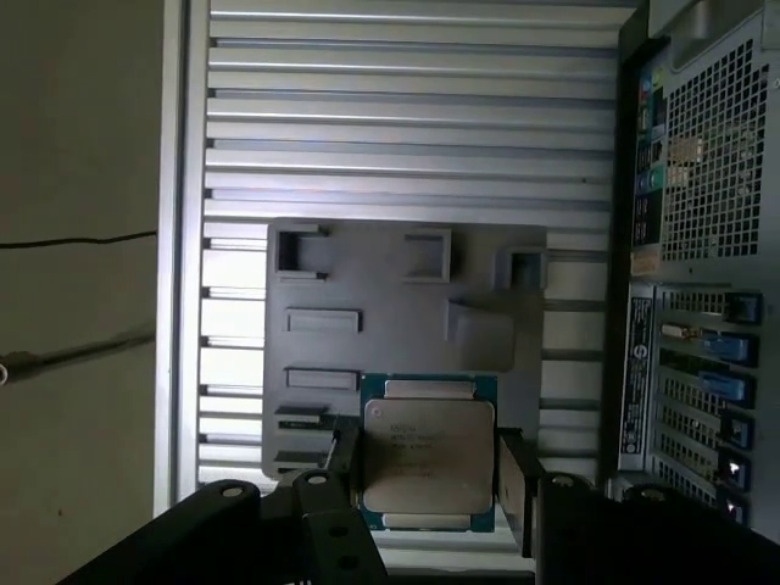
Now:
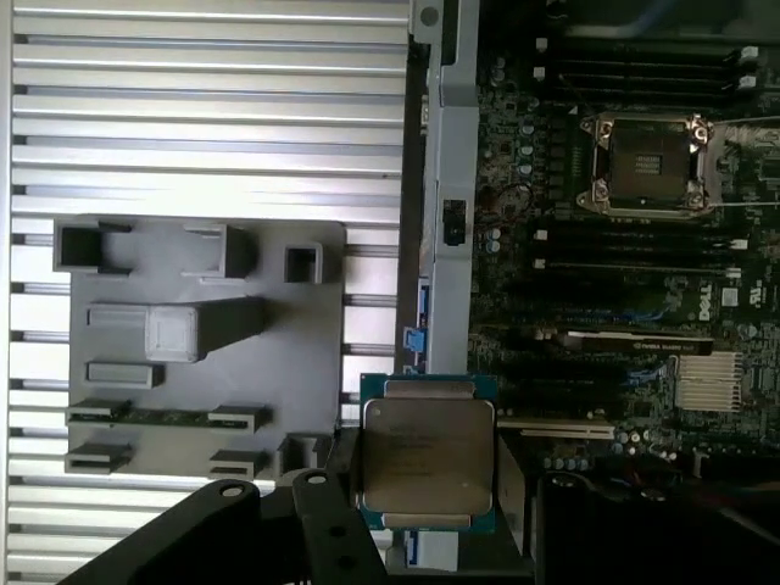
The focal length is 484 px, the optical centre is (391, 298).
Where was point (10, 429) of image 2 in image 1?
[199, 435]
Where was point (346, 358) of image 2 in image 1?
[545, 364]
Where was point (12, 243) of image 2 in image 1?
[203, 247]
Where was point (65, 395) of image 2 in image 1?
[258, 401]
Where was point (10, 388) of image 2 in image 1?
[199, 394]
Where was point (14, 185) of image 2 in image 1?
[205, 189]
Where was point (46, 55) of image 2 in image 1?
[244, 57]
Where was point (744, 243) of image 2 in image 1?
out of view
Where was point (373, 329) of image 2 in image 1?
[575, 335]
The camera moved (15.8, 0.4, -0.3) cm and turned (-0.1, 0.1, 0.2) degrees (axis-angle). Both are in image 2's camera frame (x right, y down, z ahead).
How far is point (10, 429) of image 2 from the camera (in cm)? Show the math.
Same point in image 1: (199, 435)
Lens distortion: small
Corrected for the turn = (199, 435) rotated by (0.1, -0.1, -0.2) degrees = (199, 435)
Shift in x = 199 − 10 = 189 px
Pixels from centre = 199 − 391 = -192 px
Depth = (focal length × move right − pixels from centre × move ahead) ÷ shift = (484 × 15.8 − (-192) × (-0.3)) ÷ 189 = (7647.2 − 57.6) ÷ 189 = 7589.6 ÷ 189 = 40.2 cm
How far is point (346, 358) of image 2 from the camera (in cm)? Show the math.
Same point in image 1: (545, 364)
Lens distortion: small
Corrected for the turn = (545, 364) rotated by (0.1, -0.1, -0.2) degrees = (544, 363)
Shift in x = 544 − 346 = 198 px
Pixels from centre = 544 − 391 = 153 px
Depth = (focal length × move right − pixels from centre × move ahead) ÷ shift = (484 × 15.8 − 153 × (-0.3)) ÷ 198 = (7647.2 − (-45.9)) ÷ 198 = 7693.1 ÷ 198 = 38.9 cm
